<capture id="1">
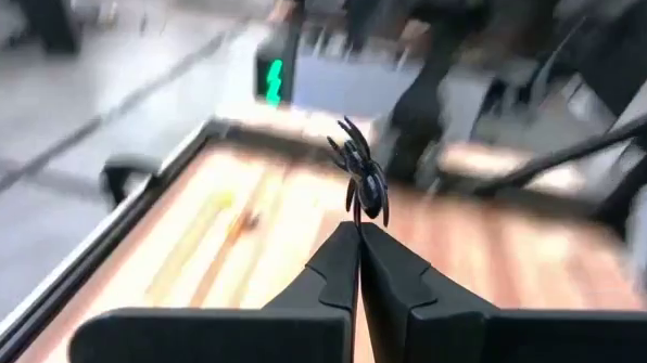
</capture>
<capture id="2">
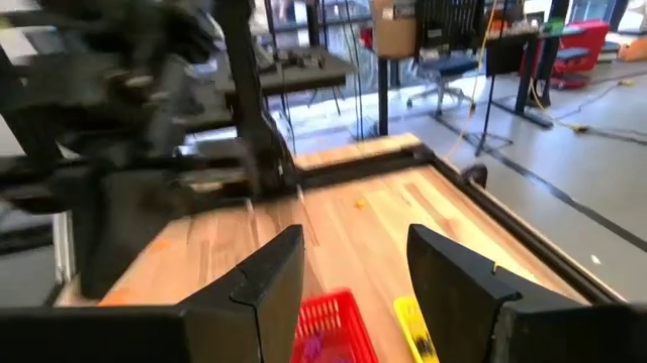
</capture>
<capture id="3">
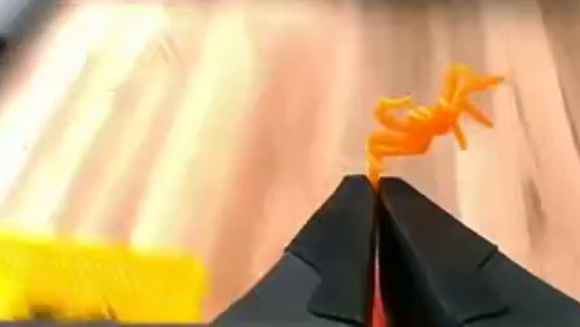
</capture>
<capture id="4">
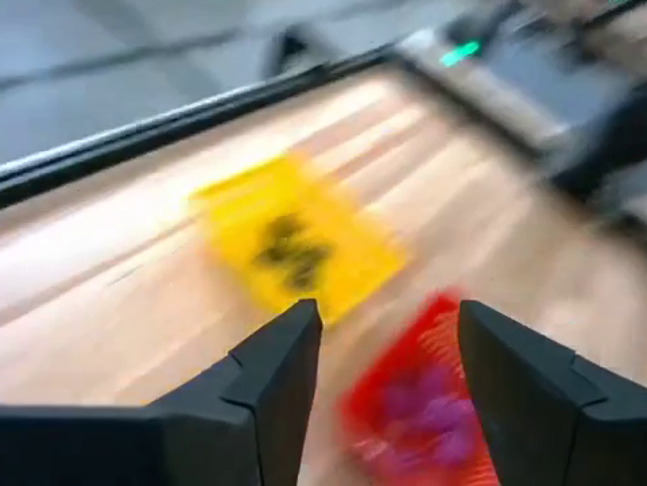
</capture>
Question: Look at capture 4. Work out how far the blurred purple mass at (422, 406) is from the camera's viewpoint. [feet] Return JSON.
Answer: {"result_ft": 1}

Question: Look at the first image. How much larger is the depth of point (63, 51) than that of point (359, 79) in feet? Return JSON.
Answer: {"result_ft": 5}

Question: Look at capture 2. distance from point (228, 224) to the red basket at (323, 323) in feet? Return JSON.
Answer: {"result_ft": 1}

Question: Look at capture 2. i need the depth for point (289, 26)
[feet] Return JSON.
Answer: {"result_ft": 10}

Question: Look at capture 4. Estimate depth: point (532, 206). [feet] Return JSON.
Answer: {"result_ft": 2}

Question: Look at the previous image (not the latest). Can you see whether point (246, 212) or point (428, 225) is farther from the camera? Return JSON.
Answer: {"result": "point (246, 212)"}

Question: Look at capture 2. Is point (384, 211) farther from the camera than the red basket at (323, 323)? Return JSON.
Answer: {"result": true}

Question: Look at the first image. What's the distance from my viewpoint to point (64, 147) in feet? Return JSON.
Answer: {"result_ft": 6}

